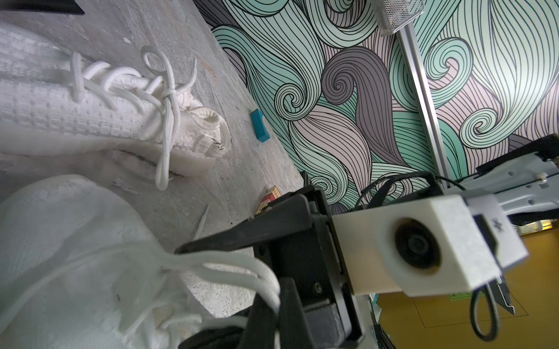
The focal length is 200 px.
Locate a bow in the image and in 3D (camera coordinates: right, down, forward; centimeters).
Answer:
(168, 91), at (-9.4, -7.1, 17.2)

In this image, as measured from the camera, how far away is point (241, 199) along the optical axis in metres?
0.330

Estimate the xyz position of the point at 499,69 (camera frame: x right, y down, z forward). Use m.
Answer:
(0.598, -0.272, 0.522)

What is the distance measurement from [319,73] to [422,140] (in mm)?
406

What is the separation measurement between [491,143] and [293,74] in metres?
0.657

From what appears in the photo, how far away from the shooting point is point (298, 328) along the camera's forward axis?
0.065m

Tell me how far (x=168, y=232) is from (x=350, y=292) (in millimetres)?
175

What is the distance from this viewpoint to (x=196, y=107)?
199 mm

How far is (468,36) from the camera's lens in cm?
49.9

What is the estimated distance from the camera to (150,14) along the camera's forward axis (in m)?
0.321

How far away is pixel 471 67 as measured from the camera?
1.732 ft

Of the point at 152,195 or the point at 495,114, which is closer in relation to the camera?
the point at 152,195

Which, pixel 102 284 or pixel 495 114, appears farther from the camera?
pixel 495 114

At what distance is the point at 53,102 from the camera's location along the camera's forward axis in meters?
0.121

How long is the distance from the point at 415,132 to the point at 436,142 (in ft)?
0.215

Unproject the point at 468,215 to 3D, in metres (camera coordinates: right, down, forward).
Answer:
(0.082, 0.015, 0.083)

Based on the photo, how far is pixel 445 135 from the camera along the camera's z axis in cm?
62.5
